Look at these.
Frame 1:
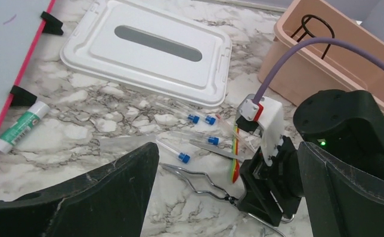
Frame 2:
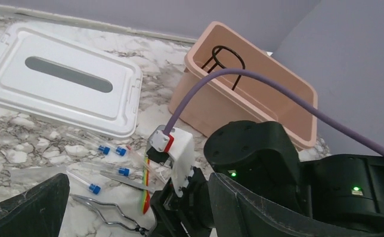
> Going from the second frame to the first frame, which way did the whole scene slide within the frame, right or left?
right
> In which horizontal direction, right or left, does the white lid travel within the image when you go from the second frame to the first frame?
right
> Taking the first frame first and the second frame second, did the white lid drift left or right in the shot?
left
